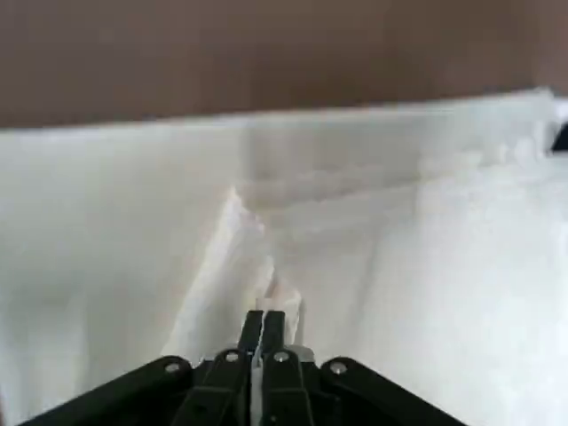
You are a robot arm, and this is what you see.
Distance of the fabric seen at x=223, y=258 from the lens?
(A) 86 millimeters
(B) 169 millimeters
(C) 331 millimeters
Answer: (B)
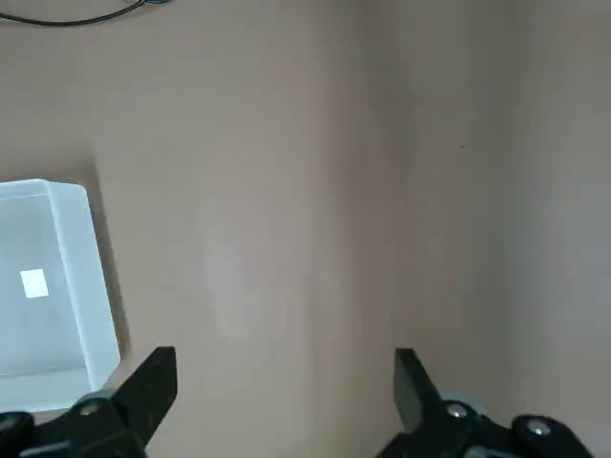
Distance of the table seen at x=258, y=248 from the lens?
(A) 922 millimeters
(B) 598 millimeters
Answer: (B)
